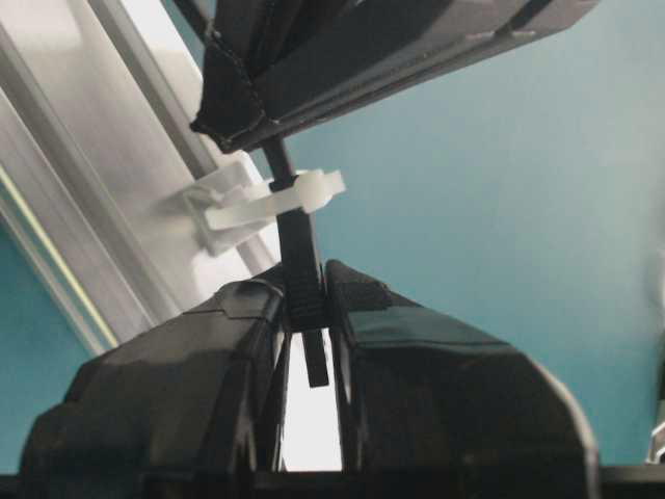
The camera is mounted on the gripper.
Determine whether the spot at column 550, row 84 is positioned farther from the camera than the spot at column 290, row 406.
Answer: yes
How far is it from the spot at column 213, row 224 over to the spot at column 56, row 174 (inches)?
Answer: approx. 1.5 inches
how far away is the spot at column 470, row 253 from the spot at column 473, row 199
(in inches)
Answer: approx. 0.9 inches
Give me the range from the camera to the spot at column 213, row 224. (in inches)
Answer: approx. 6.3 inches
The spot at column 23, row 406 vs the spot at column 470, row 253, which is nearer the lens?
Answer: the spot at column 23, row 406
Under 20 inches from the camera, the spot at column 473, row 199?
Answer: yes
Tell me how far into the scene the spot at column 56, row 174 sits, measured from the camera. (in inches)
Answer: approx. 6.1 inches
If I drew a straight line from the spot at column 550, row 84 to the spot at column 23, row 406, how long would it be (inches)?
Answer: approx. 10.2 inches
